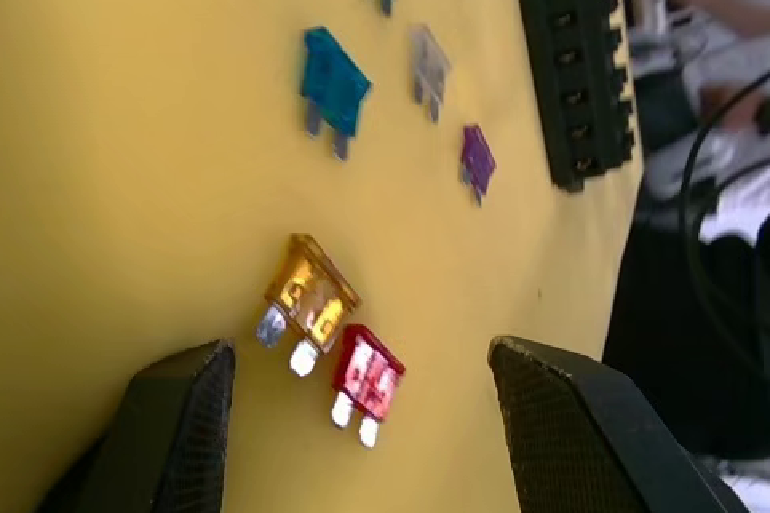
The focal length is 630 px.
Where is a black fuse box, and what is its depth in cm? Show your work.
Position in the image: (574, 59)
Opposite edges: (530, 70), (614, 57)
Size in pixels = sqrt((614 - 530)^2 + (70 - 57)^2) = 85 px
Physical size ≈ 3.2 cm
Distance = focal length * physical size / size in pixels = 630 * 3.2 / 85 = 23.7 cm
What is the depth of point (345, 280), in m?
0.118
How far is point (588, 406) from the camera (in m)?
0.068
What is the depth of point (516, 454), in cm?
9.0
